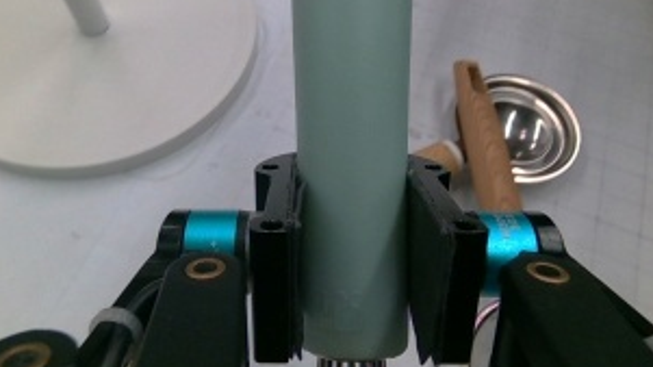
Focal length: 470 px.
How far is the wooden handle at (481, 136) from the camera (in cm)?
25.2
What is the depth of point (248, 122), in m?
0.285
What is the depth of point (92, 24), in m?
0.291
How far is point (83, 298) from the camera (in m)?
0.233
